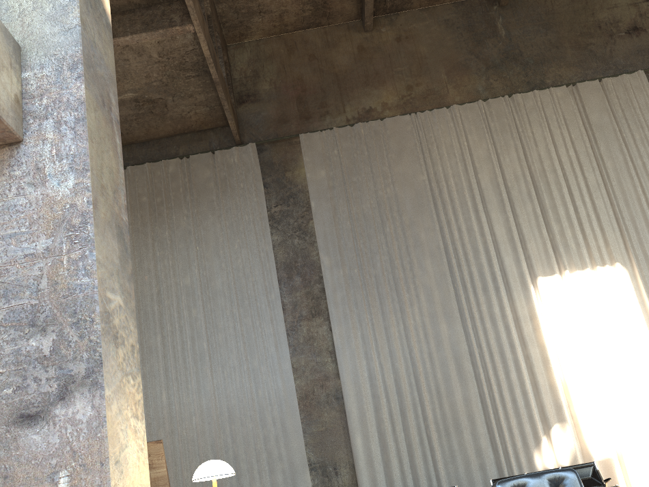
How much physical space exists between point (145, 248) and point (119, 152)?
878 cm

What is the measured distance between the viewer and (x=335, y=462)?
10939 mm

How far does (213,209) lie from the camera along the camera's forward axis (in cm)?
1305

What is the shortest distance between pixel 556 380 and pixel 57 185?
10.0 metres

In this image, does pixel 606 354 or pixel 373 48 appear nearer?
pixel 606 354

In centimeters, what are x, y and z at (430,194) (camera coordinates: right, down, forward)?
(222, -101, 1288)

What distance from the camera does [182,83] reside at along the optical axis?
494 inches

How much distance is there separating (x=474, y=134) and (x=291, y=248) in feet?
15.3

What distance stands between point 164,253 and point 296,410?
4.33 m

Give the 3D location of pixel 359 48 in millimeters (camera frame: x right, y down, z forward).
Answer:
(817, -4500, 14671)

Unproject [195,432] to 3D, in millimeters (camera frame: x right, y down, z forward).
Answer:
(-2494, 3627, 11188)

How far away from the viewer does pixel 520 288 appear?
1194 centimetres

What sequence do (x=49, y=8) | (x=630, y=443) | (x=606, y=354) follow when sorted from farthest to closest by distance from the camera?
(x=606, y=354)
(x=630, y=443)
(x=49, y=8)

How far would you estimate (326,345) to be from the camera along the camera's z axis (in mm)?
11866

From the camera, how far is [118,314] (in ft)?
11.7

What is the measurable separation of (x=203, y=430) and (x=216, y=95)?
691 cm

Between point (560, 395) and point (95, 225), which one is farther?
point (560, 395)

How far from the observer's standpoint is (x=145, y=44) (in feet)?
37.7

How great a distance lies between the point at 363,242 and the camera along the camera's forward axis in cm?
1252

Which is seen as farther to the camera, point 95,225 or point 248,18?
point 248,18

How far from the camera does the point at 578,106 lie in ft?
44.3

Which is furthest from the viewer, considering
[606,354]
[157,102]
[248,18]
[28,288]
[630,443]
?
[248,18]

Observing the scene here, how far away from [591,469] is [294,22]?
37.5 ft
